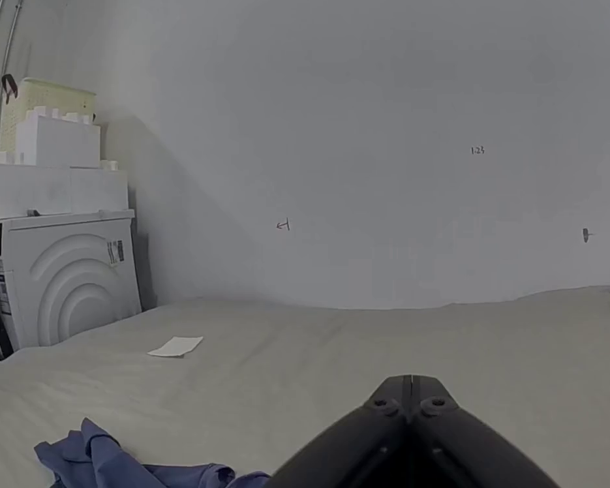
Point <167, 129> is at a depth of 139.4 cm.
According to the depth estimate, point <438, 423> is 7.9 cm from the camera.
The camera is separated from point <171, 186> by 140.9 cm.
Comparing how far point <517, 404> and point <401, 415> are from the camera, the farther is point <517, 404>.
